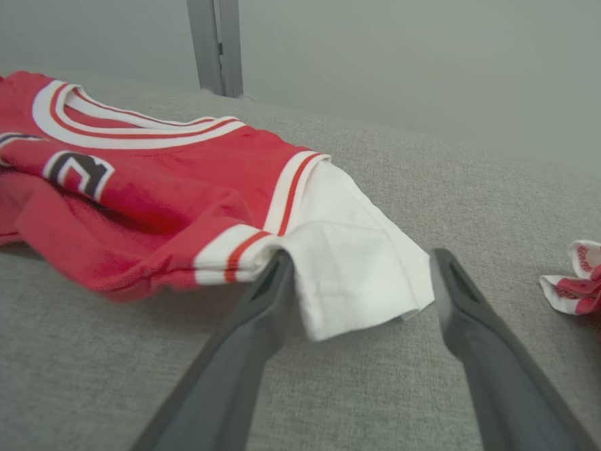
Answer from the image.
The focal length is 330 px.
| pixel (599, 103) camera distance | 49 centimeters |
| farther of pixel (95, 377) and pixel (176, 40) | pixel (176, 40) |
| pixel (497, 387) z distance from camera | 6 centimeters |
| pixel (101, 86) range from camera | 32 centimeters |
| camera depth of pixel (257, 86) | 61 centimeters |
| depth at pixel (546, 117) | 53 centimeters |
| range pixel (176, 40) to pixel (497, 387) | 67 centimeters |
